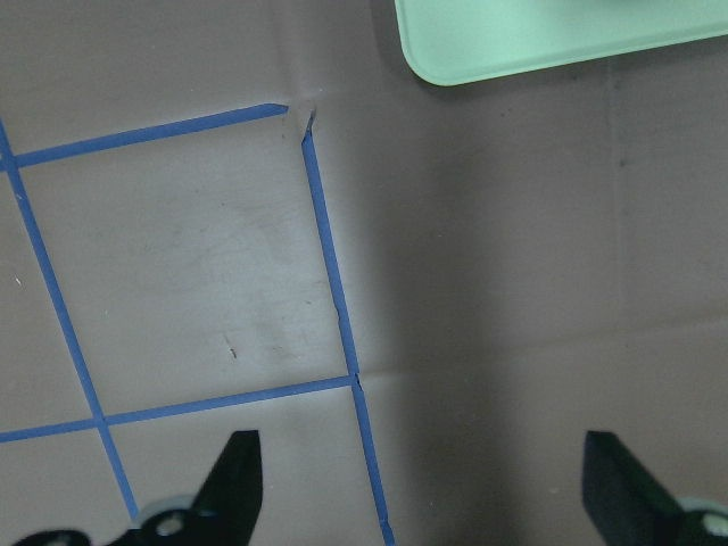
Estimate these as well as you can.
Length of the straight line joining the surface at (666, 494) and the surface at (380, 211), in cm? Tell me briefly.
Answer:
approx 34 cm
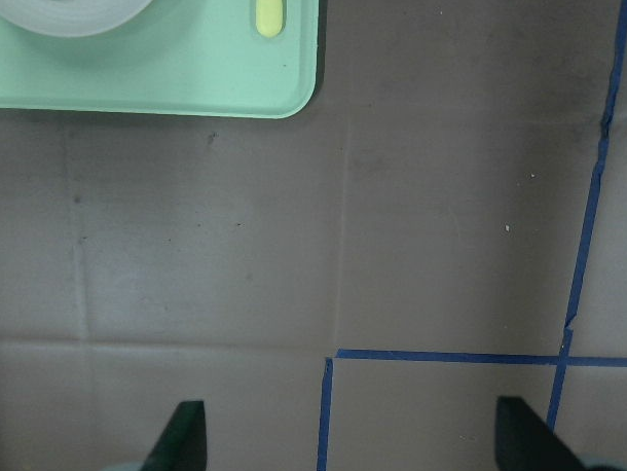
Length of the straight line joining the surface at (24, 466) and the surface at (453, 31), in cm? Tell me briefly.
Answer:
approx 62 cm
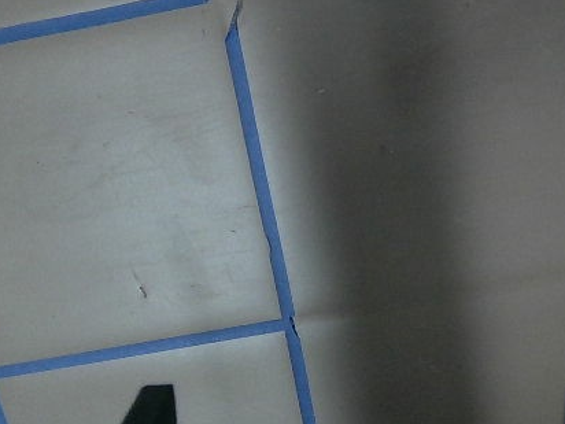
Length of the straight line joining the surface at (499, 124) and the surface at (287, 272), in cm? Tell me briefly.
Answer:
approx 18 cm
